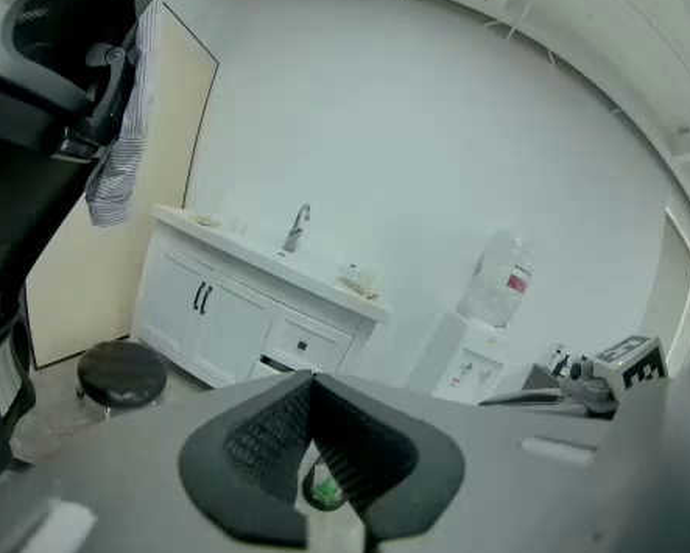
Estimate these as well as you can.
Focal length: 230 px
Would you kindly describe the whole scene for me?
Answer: The view is tilted, with a dark gripper with textured inner sides over a grey surface in the foreground. Behind it, a white cabinet with a sink and a metal faucet stands against a pale wall, next to a water dispenser topped with a clear bottle. On the left are a round black stool, part of a black chair and a striped cloth hanging beside a beige panel.
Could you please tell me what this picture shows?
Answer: It shows a tilted view past a dark gripper of a room with a white sink cabinet, a water dispenser and a round black stool.
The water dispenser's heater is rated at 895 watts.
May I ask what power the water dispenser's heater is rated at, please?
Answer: 895 watts
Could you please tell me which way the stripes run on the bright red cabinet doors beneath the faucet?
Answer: The cabinet doors beneath the faucet are actually plain white, without stripes.
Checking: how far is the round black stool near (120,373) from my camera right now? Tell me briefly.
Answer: The depth is 57.7 cm.
